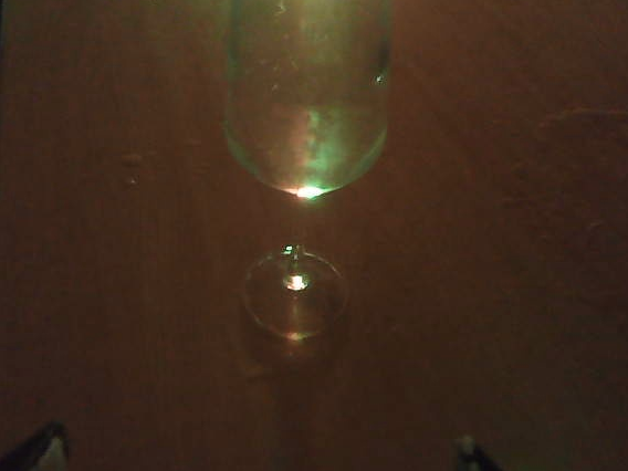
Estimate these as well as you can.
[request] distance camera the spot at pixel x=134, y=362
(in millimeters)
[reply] approx. 312mm
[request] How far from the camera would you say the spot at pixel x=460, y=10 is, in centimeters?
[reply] approx. 61.4cm
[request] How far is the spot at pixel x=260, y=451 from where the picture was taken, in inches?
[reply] approx. 11.1in
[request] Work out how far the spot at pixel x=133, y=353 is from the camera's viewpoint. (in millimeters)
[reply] approx. 316mm
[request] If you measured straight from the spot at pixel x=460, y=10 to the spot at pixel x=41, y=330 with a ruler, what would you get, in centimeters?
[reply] approx. 56.4cm
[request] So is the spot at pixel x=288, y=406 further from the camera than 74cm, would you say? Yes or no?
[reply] no
